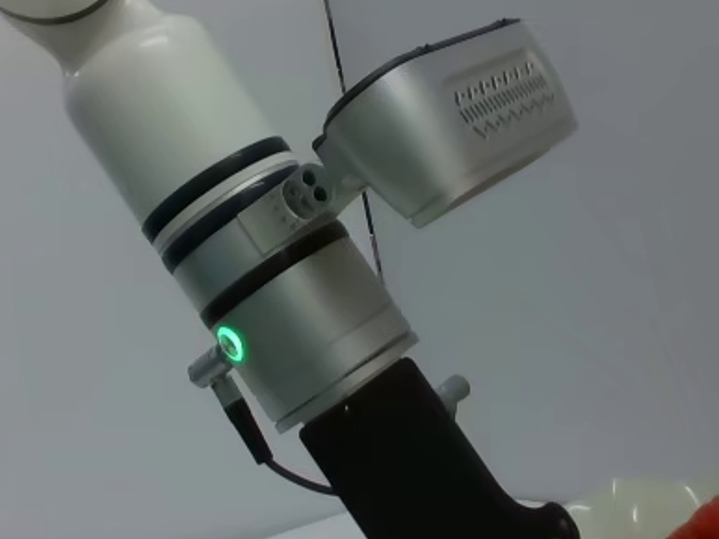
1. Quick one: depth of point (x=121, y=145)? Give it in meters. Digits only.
0.389
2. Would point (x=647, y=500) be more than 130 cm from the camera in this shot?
nope
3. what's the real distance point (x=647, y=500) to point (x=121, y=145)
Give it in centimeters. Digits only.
36.9
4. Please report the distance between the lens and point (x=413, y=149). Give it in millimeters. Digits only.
346
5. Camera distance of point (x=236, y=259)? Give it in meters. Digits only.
0.371
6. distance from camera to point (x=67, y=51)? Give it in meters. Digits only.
0.396
